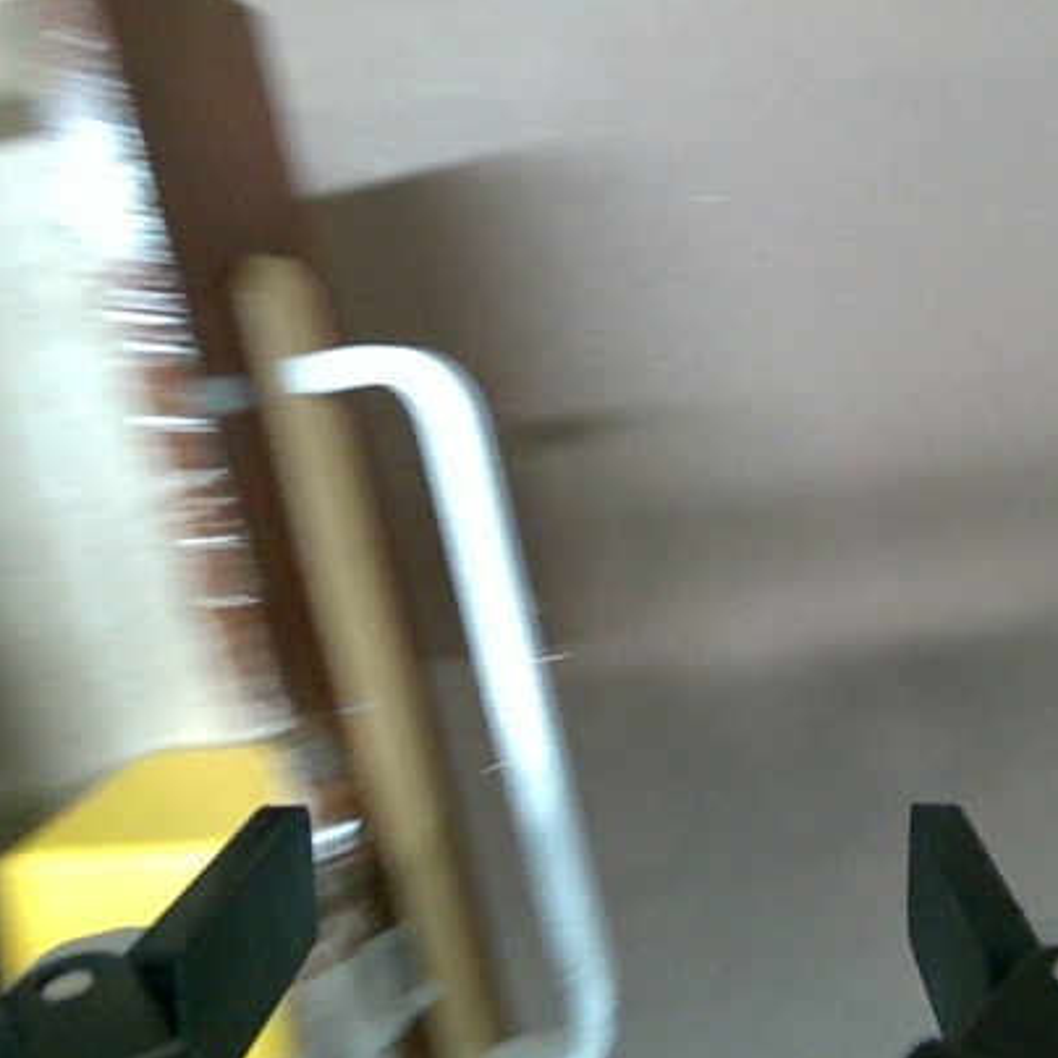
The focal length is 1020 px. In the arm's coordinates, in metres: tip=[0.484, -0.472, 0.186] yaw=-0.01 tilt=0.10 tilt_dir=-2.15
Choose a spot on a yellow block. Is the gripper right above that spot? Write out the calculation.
Yellow block: at (111, 860)
Where the gripper would land: (675, 534)
Gap right in the picture ≈ -0.111 m
Gap up in the picture ≈ -0.031 m
Picture right, in the arm's axes = (cos(yaw), sin(yaw)) = (cos(-0.01), sin(-0.01)) = (1.000, -0.010)
Picture up, in the arm's axes = (-sin(yaw), cos(yaw)) = (0.010, 1.000)
Move = gap right · picture right + gap up · picture up = -0.111 · (1.000, -0.010) + (-0.031) · (0.010, 1.000) = (-0.111, -0.030) m
Target = tip + move = (0.484, -0.472) + (-0.111, -0.030) = (0.373, -0.502) m
Length of the move = √((-0.111)² + (-0.030)²) = 0.115 m
Lined up (within 0.02 m)? 0.115 ≥ 0.02, so no
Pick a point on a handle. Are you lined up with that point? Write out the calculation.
Handle: at (443, 401)
Where the gripper would land: (675, 534)
Gap right in the picture ≈ -0.042 m
Gap up in the picture ≈ 0.062 m
Picture right, in the arm's axes = (cos(yaw), sin(yaw)) = (cos(-0.01), sin(-0.01)) = (1.000, -0.010)
Picture up, in the arm's axes = (-sin(yaw), cos(yaw)) = (0.010, 1.000)
Move = gap right · picture right + gap up · picture up = -0.042 · (1.000, -0.010) + 0.062 · (0.010, 1.000) = (-0.041, 0.062) m
Target = tip + move = (0.484, -0.472) + (-0.041, 0.062) = (0.443, -0.410) m
Length of the move = √((-0.041)² + 0.062²) = 0.074 m
Lined up (within 0.02 m)? 0.074 ≥ 0.02, so no
